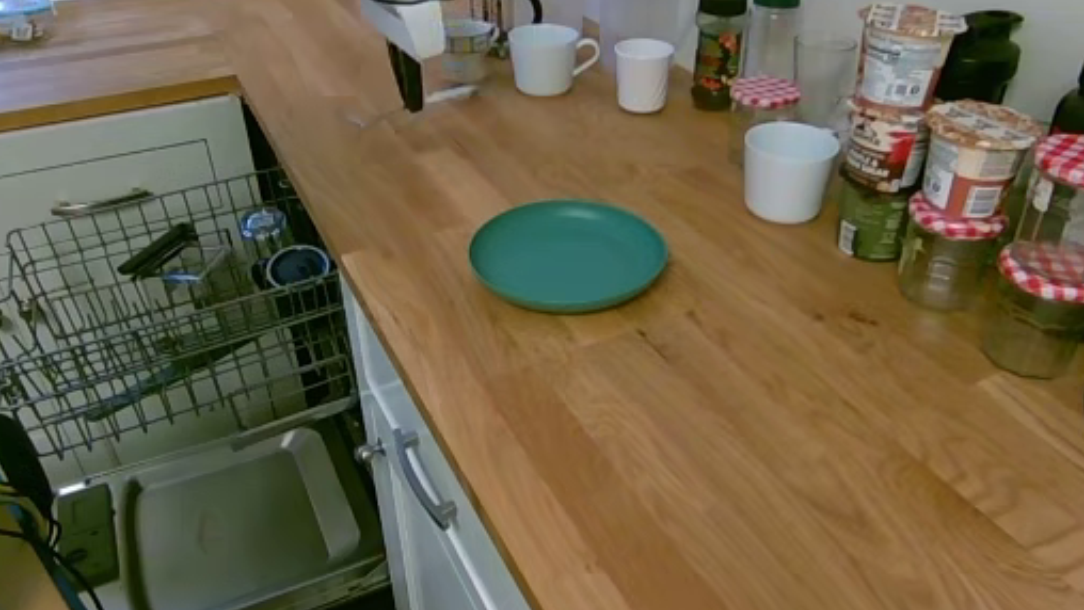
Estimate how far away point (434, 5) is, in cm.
94.3
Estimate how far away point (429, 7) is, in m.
0.941
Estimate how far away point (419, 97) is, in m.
1.082
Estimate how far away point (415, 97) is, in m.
1.078
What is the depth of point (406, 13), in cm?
93.1
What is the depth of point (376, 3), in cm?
102.0
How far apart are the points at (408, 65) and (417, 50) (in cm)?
9.3
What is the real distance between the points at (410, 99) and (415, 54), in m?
0.125
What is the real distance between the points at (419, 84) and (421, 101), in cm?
2.6
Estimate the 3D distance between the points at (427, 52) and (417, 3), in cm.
5.6
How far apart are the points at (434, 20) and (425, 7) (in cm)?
1.7
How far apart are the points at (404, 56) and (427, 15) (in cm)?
10.1
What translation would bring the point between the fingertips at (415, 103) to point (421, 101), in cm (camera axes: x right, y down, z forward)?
1.0, -0.1, -0.8
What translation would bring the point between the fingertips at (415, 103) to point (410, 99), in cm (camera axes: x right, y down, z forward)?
-0.2, -0.2, -1.9
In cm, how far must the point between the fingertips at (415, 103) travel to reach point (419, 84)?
3.5
